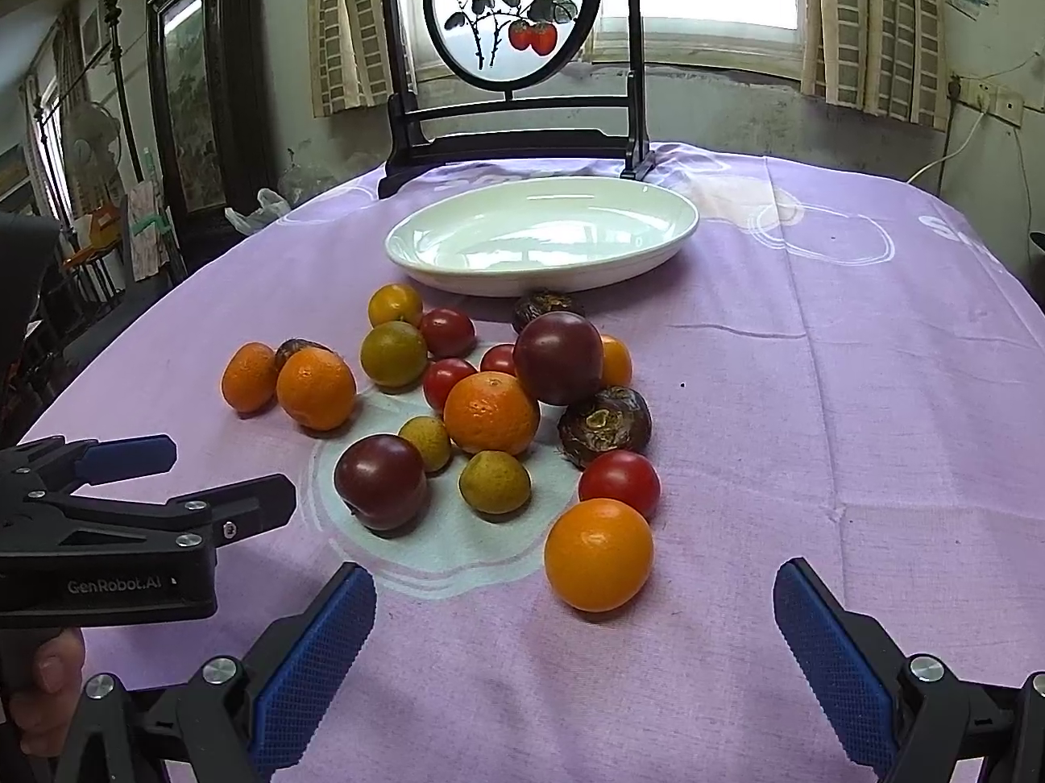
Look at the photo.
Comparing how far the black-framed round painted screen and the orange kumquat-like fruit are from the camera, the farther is the black-framed round painted screen.
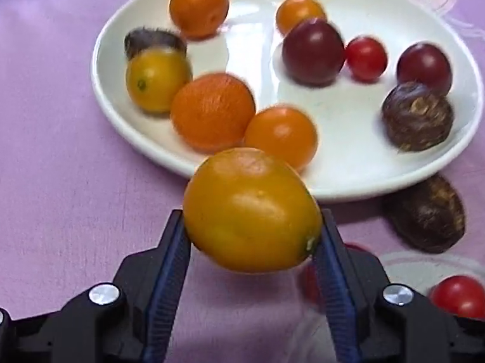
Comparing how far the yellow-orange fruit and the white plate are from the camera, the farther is the white plate.
